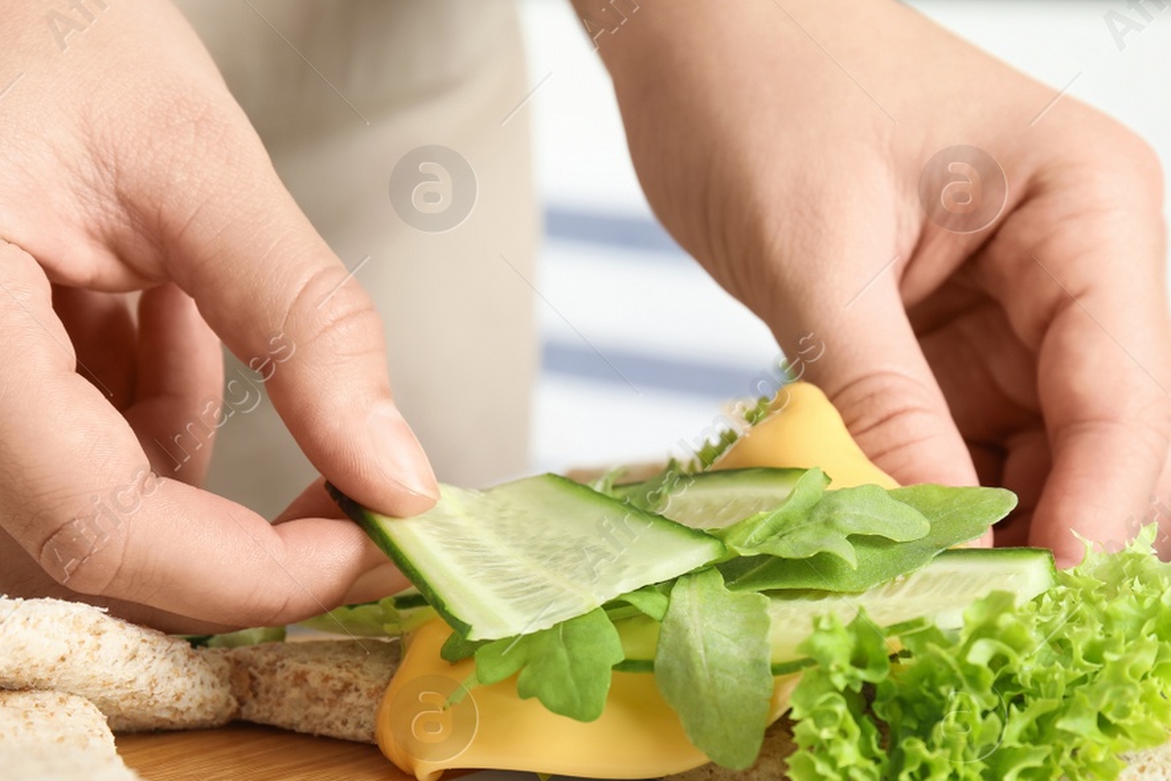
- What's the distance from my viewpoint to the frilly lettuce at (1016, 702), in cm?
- 32.3 centimeters
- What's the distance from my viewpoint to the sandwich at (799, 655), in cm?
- 33.7 centimeters
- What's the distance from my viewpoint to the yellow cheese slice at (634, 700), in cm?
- 34.3 centimeters
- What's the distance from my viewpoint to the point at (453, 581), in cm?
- 34.5 centimeters
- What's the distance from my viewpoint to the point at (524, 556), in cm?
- 35.4 centimeters
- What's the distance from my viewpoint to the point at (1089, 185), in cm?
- 42.5 centimeters
